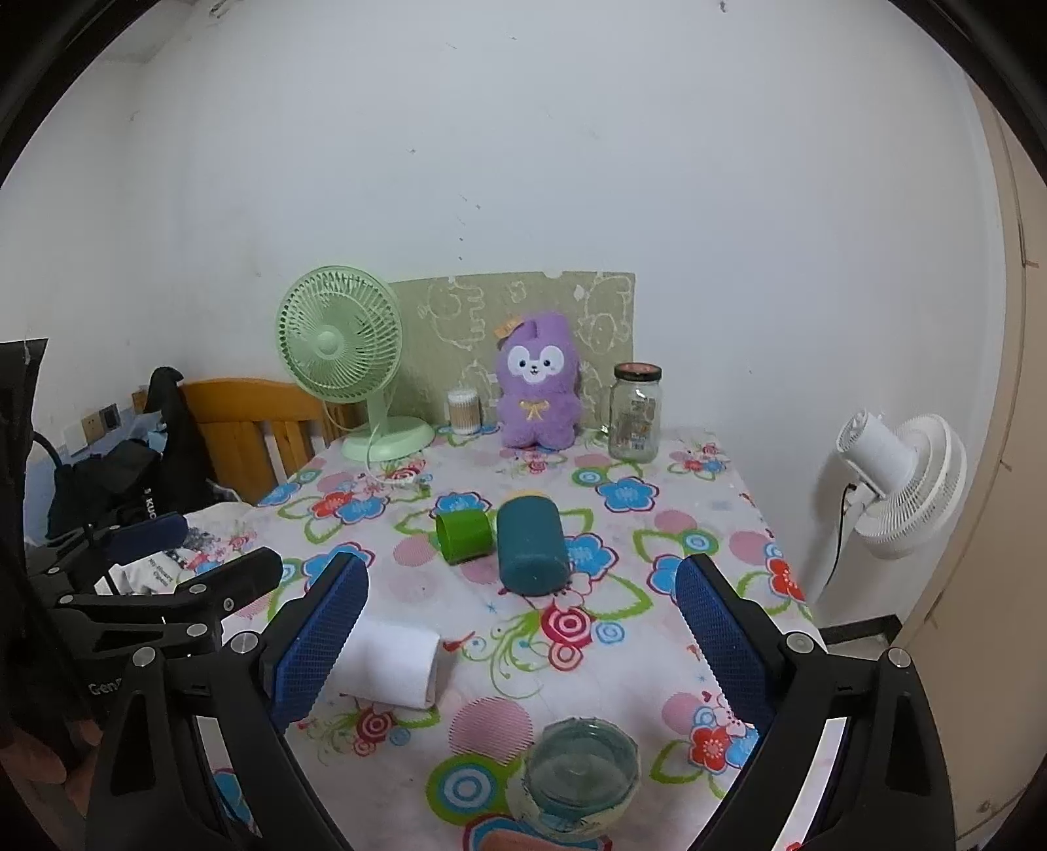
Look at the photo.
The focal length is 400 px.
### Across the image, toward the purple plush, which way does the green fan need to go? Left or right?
right

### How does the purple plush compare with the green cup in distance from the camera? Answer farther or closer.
farther

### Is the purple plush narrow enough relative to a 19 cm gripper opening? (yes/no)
yes

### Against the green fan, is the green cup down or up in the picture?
down

